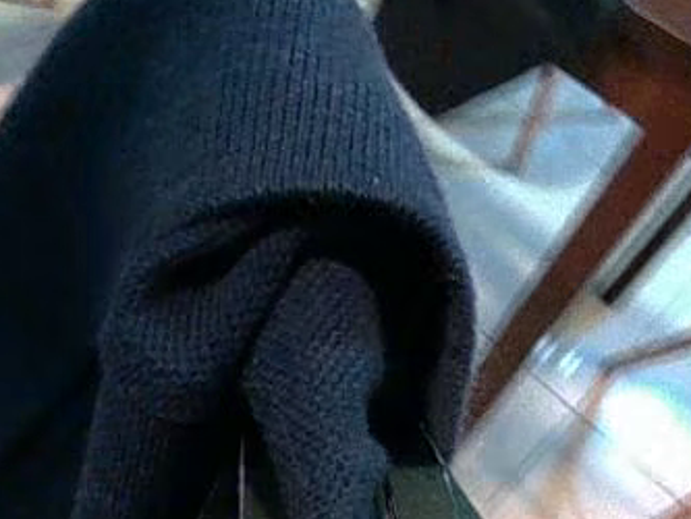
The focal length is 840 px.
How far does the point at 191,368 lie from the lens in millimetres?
77

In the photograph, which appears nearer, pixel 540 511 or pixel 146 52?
pixel 146 52

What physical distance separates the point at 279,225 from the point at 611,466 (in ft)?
3.846

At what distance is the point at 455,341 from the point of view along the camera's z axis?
87mm

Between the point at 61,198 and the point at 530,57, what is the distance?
503mm

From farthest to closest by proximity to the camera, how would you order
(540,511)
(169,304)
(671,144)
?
(540,511), (671,144), (169,304)

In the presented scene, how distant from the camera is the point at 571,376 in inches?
49.12

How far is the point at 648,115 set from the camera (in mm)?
566

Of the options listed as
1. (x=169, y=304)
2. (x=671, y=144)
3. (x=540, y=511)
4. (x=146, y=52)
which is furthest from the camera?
(x=540, y=511)

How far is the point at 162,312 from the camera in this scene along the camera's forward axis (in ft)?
0.256

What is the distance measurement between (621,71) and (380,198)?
1.718 ft

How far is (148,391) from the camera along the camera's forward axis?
3.06 inches

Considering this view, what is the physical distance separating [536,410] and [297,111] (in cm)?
116.3

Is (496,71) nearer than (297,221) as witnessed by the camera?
No

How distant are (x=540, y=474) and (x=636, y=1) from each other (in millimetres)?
729

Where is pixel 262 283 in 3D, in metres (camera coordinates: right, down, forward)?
(-0.008, 0.002, 0.079)

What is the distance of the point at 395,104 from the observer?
9.4 cm

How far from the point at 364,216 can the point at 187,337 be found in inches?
0.79

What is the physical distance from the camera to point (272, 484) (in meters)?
0.077

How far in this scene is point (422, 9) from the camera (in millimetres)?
584

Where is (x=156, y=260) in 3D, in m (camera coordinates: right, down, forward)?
(-0.018, 0.000, 0.077)

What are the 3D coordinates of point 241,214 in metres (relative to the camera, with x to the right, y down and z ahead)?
(-0.010, -0.004, 0.078)

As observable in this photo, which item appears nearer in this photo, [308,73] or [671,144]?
[308,73]
